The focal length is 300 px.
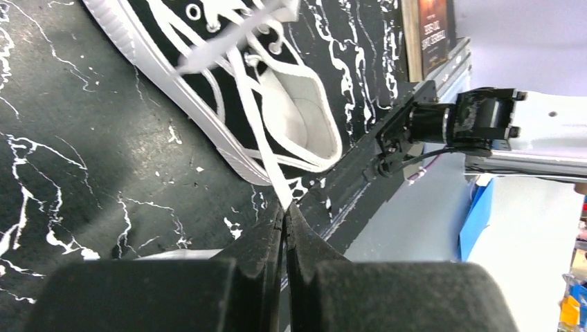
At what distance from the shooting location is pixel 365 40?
1.269 ft

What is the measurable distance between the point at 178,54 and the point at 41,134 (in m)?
0.094

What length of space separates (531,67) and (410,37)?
317 millimetres

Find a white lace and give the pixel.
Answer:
(266, 149)

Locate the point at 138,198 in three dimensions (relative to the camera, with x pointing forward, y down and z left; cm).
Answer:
(21.8, 2.1, 11.0)

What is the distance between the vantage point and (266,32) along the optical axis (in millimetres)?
192

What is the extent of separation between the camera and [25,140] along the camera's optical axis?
17.1 cm

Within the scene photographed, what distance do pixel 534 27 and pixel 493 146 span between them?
0.323 metres

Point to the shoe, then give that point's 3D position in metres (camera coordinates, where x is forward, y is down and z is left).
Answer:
(201,69), at (0.185, -0.062, 0.054)

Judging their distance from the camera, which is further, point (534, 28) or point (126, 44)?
point (534, 28)

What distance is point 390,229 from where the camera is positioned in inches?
19.82

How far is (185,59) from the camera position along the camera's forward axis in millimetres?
182

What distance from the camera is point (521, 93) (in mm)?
366

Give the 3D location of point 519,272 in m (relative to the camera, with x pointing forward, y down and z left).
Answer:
(2.108, 0.742, -1.651)

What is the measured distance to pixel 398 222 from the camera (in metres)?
0.520

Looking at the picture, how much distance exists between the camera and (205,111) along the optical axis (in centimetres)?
20.6

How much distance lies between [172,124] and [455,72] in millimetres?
589

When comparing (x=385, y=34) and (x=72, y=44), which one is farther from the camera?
(x=385, y=34)

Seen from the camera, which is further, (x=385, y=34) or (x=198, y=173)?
(x=385, y=34)
